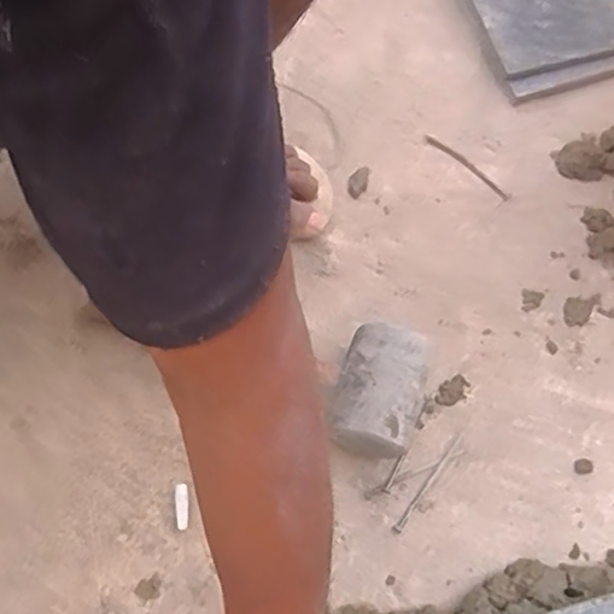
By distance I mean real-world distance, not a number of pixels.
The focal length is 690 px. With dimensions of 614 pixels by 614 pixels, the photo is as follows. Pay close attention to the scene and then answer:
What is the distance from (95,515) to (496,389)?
0.367 metres

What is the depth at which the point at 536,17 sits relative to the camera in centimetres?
75.5

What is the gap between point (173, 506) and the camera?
555mm

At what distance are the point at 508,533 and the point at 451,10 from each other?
0.544 metres

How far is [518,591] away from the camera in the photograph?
52.1 centimetres

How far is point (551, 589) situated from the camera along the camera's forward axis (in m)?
0.523

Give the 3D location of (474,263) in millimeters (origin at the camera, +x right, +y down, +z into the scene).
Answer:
(157, -38, 671)

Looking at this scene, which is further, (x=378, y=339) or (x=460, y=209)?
(x=460, y=209)

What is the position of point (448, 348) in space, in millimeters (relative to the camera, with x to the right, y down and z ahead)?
(127, 40, 636)

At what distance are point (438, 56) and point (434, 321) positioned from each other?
0.304 metres

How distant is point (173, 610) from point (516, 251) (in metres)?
0.451

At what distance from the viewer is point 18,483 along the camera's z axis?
1.816 ft

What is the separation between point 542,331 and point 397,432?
203mm

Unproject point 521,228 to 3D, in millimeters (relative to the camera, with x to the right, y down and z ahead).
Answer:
(206, -72, 690)

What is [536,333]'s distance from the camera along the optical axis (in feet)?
2.127

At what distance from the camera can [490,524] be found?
572 mm

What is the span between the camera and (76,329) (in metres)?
0.612

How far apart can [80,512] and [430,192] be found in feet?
1.461

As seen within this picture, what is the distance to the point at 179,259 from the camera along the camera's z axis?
0.220 m
